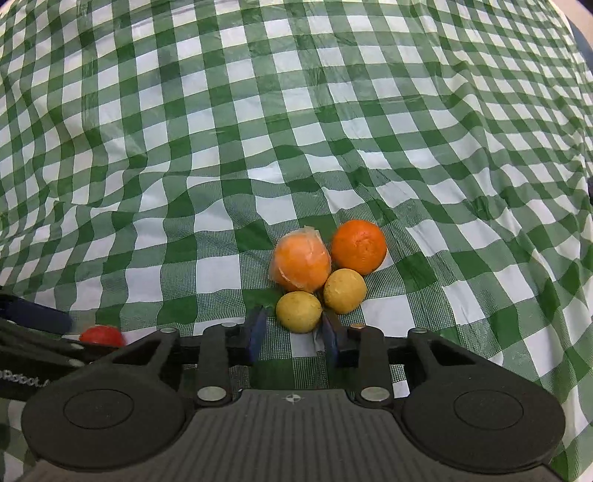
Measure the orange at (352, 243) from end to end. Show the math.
Physical span ≈ 3.7 cm
Edges: (333, 236), (385, 255)
Apparent span = √((385 - 333)² + (255 - 236)²) = 55 px
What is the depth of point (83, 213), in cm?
24.9
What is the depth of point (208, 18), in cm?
26.8
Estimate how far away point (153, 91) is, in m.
0.286
